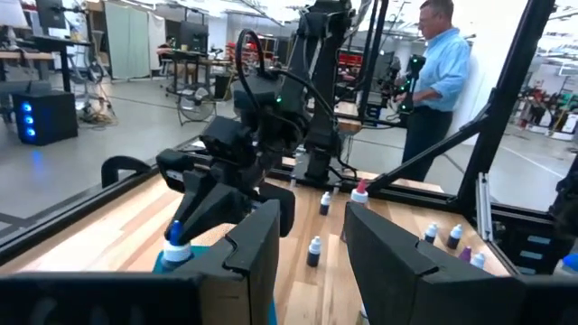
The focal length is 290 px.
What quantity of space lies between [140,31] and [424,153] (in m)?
4.971

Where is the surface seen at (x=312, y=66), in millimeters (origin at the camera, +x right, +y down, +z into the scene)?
(33, -157, 461)

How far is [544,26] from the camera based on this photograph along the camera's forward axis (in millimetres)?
587

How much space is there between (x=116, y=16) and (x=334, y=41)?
15.758 ft

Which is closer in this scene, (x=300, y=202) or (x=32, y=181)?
(x=300, y=202)

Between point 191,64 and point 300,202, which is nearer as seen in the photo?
point 300,202

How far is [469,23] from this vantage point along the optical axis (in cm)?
371.4

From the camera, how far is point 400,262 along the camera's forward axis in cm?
6.8

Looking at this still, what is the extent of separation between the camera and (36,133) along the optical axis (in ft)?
9.927

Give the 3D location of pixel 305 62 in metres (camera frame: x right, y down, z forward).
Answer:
(0.023, -0.163, 0.462)

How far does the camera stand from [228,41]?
4637mm

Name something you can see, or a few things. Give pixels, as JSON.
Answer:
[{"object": "person", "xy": [433, 86]}]

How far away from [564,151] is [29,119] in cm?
726.7

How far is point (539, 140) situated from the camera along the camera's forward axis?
4.716m

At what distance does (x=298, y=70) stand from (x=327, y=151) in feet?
0.955

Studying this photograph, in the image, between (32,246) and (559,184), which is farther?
(559,184)

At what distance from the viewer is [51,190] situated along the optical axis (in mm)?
2235

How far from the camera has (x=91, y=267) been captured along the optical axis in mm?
393
